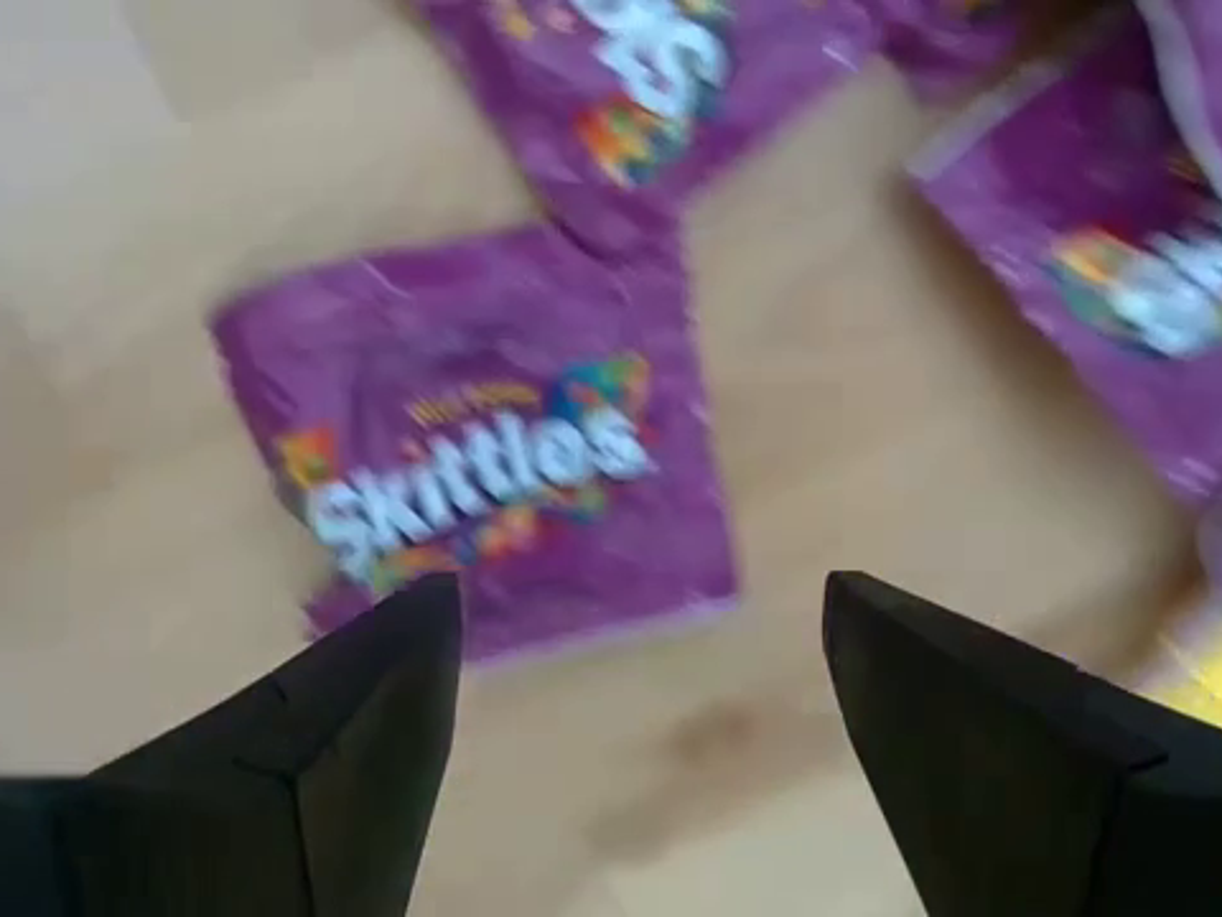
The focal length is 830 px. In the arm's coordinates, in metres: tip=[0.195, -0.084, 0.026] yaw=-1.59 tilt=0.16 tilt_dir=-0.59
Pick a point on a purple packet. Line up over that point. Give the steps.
Purple packet: at (482, 459)
Spot straight below the gripper: (607, 537)
Offset right in the image ~ -0.021 m
Offset up in the image ~ 0.015 m
Image right, in the arm's axes = (cos(yaw), sin(yaw)) = (cos(-1.59), sin(-1.59)) = (-0.019, -1.000)
Image up, in the arm's axes = (-sin(yaw), cos(yaw)) = (1.000, -0.019)
Move = offset right * image right + offset up * image up = -0.021 * (-0.019, -1.000) + 0.015 * (1.000, -0.019) = (0.015, 0.021) m
New position = tip + move = (0.195, -0.084) + (0.015, 0.021) = (0.210, -0.063) m
Length of the move = sqrt(0.015**2 + 0.021**2) = 0.026 m
Lined up before the move (within 0.02 m)? 0.026 >= 0.02, so no
